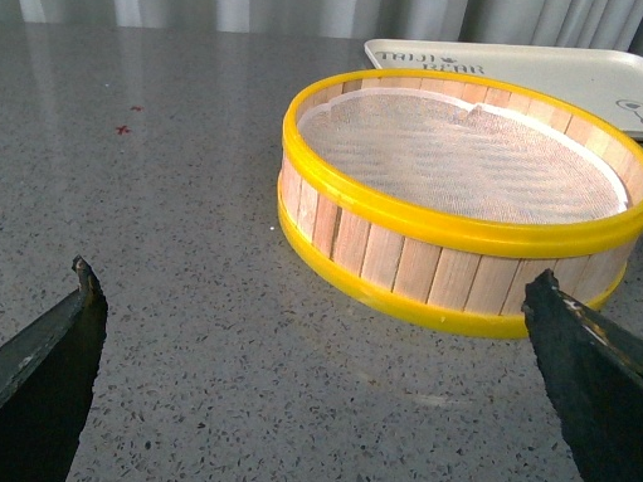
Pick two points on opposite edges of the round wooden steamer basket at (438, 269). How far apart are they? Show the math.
Real size ≈ 18.8 cm
Edges: (283, 159), (632, 246)
Apparent size = sqrt((632 - 283)^2 + (246 - 159)^2) = 360 px
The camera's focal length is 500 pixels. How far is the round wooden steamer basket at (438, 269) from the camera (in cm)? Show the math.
Distance = focal length * real size / apparent size = 500 * 18.8 / 360 = 26.1 cm
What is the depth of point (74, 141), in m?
0.42
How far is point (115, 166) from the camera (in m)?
0.39
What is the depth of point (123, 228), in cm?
32.1
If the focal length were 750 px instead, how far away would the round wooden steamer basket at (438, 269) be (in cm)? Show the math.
Distance = focal length * real size / apparent size = 750 * 18.8 / 360 = 39.2 cm
